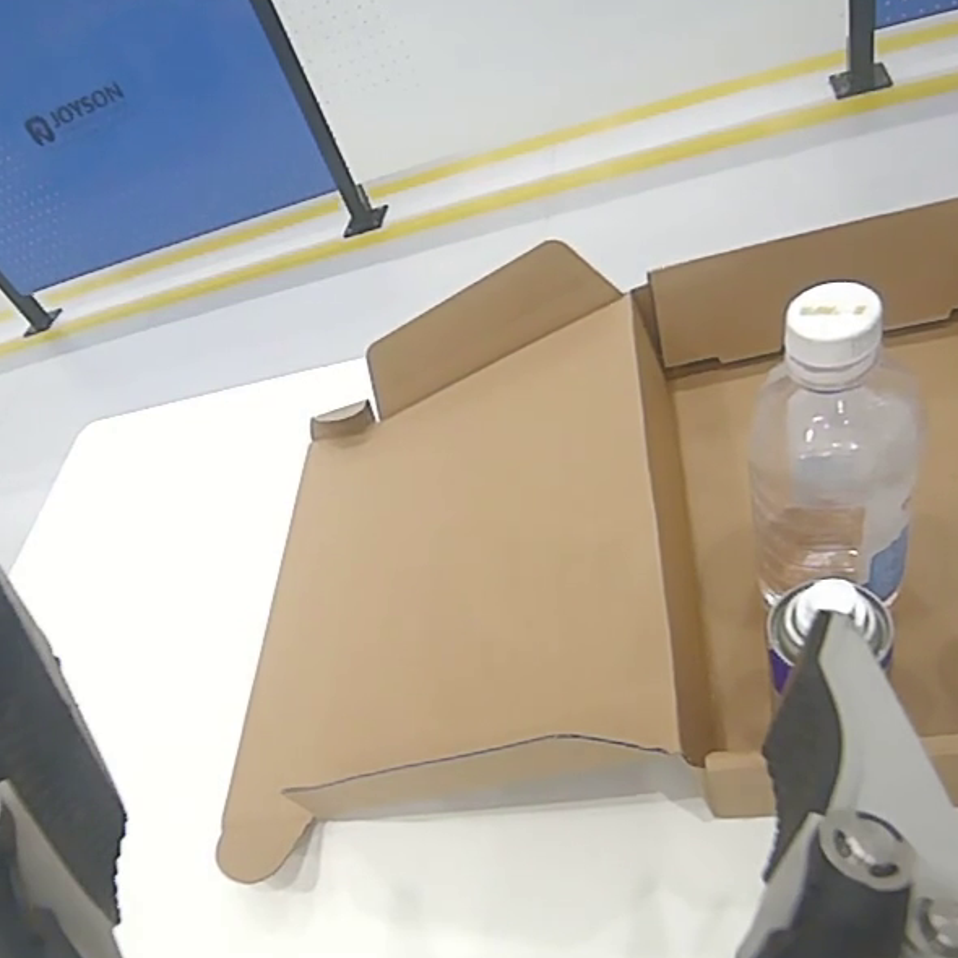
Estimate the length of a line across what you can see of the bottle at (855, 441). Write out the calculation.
True size ≈ 6.1 cm
Endpoints: (750, 441), (923, 441)
Size in pixels = 923 − 750 = 173 px
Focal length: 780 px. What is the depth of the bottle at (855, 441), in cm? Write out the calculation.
Depth = focal length × true size ÷ size in pixels = 780 × 6.1 ÷ 173 = 27.5 cm
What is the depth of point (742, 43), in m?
2.047
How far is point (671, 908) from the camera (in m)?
0.345
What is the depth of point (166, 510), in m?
0.649
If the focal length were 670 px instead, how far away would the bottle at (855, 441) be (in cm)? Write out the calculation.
Depth = focal length × true size ÷ size in pixels = 670 × 6.1 ÷ 173 = 23.6 cm
